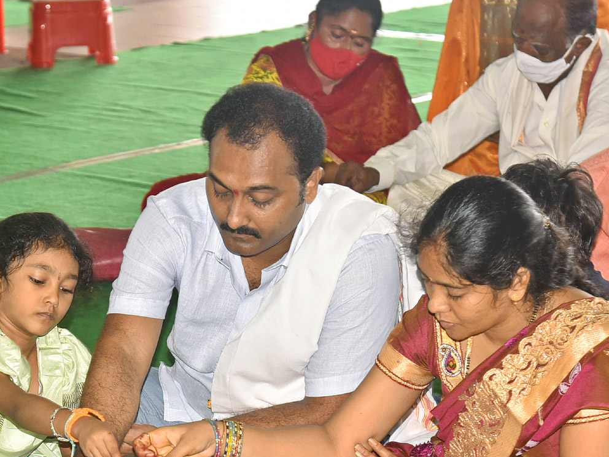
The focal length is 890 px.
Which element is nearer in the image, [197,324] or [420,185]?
[197,324]

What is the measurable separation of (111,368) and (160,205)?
42cm

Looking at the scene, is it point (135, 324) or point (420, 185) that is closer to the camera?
point (135, 324)

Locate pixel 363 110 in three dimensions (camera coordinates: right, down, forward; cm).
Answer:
(27, -54, 409)

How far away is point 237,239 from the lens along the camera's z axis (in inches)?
80.1

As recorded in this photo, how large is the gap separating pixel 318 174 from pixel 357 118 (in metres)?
2.01

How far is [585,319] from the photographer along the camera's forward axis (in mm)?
1769

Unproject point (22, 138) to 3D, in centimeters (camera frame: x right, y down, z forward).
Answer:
(-178, -57, 557)

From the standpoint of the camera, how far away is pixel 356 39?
3901mm

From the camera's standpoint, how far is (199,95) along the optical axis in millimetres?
6708

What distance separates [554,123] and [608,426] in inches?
81.3

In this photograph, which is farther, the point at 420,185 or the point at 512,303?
the point at 420,185

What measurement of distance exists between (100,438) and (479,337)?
0.84m

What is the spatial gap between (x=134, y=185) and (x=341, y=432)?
312 cm

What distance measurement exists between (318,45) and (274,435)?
2363 millimetres

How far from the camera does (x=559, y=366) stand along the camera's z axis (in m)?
1.77

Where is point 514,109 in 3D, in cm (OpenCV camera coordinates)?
(86, -49, 369)

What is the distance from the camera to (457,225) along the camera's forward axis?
5.71ft

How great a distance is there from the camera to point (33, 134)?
5670mm

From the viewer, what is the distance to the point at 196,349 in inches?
87.3

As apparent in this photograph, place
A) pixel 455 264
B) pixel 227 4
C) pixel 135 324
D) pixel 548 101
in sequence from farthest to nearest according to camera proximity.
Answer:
1. pixel 227 4
2. pixel 548 101
3. pixel 135 324
4. pixel 455 264

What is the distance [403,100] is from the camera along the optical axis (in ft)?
13.7

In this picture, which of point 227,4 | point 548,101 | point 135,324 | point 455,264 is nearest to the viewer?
point 455,264
